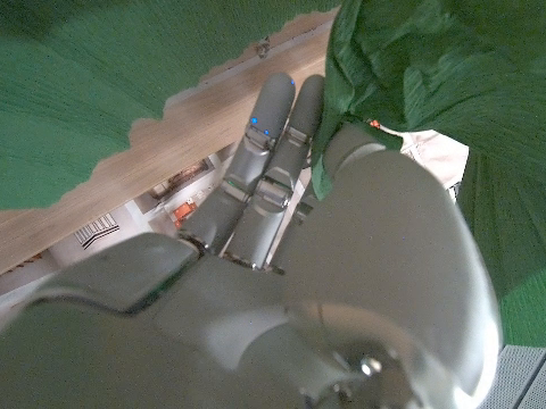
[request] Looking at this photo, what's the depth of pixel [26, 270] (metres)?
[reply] Roughly 0.521 m.
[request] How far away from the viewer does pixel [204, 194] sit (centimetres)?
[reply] Roughly 59.7 cm.
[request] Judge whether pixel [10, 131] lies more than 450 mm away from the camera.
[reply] No.
